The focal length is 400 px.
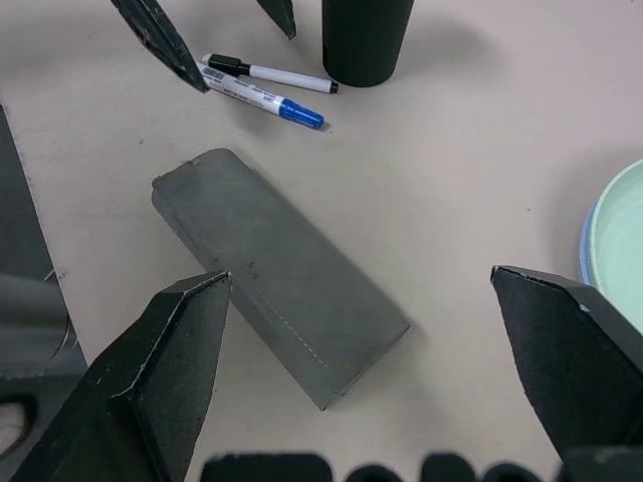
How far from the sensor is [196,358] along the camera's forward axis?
79mm

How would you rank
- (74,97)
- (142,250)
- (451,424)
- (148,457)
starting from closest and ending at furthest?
(148,457)
(451,424)
(142,250)
(74,97)

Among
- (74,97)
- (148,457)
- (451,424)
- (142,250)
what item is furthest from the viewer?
(74,97)

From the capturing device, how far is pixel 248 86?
10.59 inches

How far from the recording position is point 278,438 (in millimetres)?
175

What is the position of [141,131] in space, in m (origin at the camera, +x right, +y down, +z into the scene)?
(-0.118, -0.073, 0.264)

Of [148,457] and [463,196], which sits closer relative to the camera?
[148,457]

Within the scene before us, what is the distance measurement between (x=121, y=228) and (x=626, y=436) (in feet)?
0.775

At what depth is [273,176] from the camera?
0.246 metres

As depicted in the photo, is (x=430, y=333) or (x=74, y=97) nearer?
(x=430, y=333)

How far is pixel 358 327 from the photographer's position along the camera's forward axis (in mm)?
177

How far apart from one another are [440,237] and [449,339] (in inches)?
2.36

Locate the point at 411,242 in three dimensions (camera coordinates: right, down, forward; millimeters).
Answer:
(54, 1, 227)

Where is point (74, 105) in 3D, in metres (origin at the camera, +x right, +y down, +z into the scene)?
(-0.169, -0.094, 0.274)

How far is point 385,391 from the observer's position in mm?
184

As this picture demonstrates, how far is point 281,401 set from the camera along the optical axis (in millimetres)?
183

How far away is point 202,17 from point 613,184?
31.0 centimetres

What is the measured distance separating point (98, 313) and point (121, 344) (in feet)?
0.512

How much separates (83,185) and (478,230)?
240 mm

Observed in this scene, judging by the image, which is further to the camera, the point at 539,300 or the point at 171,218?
the point at 171,218

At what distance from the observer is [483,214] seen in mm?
236

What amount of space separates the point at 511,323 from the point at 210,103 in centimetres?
25.0

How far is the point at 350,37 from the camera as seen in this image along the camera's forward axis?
24.5 centimetres
